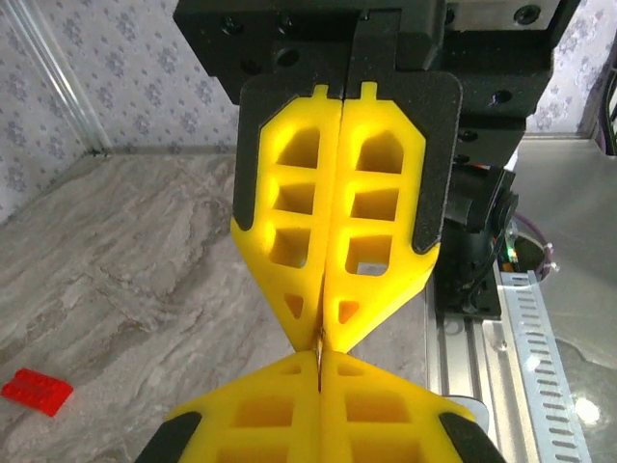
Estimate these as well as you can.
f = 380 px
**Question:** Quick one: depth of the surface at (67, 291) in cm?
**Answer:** 52.1 cm

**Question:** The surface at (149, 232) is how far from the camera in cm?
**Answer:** 59.6 cm

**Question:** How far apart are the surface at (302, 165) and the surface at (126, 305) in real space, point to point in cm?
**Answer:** 47.2 cm

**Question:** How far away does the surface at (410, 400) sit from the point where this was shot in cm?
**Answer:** 6.7 cm

